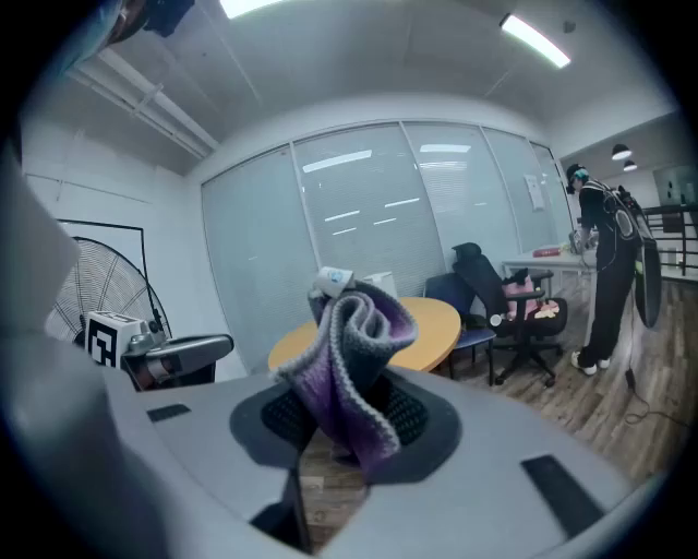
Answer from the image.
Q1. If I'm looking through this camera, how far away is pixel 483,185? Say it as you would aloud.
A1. four feet

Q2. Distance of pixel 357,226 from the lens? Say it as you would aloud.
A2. four feet

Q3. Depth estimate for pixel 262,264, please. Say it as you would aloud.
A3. four feet

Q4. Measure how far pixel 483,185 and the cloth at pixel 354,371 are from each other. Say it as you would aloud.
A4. seven feet

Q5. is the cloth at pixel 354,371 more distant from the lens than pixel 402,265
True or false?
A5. false

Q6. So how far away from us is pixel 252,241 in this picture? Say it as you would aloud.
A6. four feet

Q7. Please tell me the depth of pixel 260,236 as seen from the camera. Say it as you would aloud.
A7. four feet

